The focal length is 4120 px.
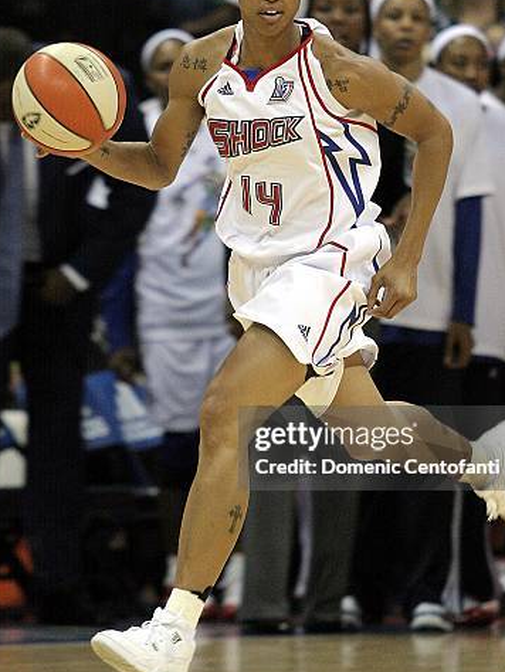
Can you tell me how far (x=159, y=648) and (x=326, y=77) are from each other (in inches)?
74.0

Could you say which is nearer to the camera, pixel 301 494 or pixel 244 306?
pixel 244 306

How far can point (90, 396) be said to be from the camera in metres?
19.2

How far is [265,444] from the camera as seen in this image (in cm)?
1434

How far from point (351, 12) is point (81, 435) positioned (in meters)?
2.27

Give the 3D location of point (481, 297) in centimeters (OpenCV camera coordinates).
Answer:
(94, -16, 1700)

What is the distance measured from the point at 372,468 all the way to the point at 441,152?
4970 millimetres

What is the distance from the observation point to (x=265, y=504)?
16.7m

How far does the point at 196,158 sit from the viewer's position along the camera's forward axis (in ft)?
61.1

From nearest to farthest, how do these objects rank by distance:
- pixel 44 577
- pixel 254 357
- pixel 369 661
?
pixel 254 357 → pixel 369 661 → pixel 44 577

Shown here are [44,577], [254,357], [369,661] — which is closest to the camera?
[254,357]

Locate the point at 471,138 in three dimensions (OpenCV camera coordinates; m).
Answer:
(0.90, -0.81, 16.87)

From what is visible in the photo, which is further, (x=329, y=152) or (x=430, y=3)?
(x=430, y=3)

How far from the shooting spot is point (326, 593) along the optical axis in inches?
649

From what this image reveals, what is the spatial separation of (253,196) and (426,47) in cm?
730

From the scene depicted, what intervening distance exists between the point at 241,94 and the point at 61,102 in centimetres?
51

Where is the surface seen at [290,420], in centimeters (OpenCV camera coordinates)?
(15, 33, 1598)

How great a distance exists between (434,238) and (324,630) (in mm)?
1667

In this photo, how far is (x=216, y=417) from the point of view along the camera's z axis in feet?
36.0

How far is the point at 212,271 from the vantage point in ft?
61.7

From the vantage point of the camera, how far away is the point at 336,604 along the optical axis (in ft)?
54.2

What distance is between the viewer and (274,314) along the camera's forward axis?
11.3 meters
